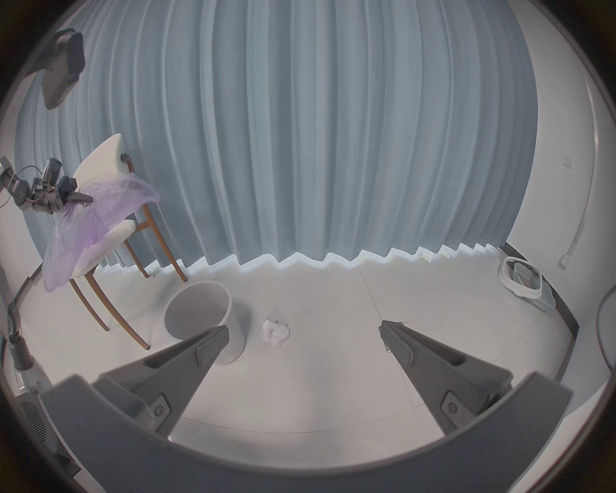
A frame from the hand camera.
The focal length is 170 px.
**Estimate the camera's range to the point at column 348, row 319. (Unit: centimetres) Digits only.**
63.5

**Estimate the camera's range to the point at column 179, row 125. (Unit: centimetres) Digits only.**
48.4

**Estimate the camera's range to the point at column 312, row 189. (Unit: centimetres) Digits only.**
71.6

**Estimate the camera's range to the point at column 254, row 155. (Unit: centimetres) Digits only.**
65.7

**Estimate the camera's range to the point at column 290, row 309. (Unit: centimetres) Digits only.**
68.6

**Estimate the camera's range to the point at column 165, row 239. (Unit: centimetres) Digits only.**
74.2

